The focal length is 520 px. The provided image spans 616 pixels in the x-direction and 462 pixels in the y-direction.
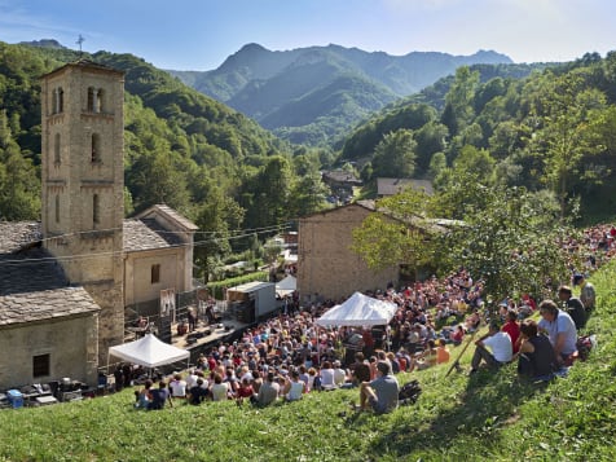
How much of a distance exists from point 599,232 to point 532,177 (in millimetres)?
42583

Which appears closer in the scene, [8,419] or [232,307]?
[8,419]

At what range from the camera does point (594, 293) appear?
1394cm

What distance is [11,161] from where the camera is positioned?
6622cm

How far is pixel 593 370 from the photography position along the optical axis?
980 cm

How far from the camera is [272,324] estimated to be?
89.3 ft

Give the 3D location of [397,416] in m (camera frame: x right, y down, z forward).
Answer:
(1.86, 3.86, 10.94)

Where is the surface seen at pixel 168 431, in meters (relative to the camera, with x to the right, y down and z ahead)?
(-3.32, 4.78, 12.18)

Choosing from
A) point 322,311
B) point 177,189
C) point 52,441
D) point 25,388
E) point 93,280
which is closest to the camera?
point 52,441

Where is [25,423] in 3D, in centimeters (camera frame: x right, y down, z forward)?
(-725, 495, 1288)

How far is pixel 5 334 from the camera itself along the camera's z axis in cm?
1902

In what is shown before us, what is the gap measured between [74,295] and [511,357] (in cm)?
1755

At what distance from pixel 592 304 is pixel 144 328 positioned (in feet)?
71.1

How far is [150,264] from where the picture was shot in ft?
105

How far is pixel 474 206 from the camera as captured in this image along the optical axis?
1602 cm

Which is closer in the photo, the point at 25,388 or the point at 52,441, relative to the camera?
the point at 52,441

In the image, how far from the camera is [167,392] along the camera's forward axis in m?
14.6

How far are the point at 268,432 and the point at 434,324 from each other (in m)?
13.3

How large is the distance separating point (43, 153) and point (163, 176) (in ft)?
173

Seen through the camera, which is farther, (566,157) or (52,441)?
(566,157)

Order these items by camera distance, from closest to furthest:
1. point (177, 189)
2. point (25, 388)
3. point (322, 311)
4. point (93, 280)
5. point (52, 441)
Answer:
point (52, 441)
point (25, 388)
point (93, 280)
point (322, 311)
point (177, 189)

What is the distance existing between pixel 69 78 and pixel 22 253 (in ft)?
27.8

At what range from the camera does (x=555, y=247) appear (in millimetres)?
12917
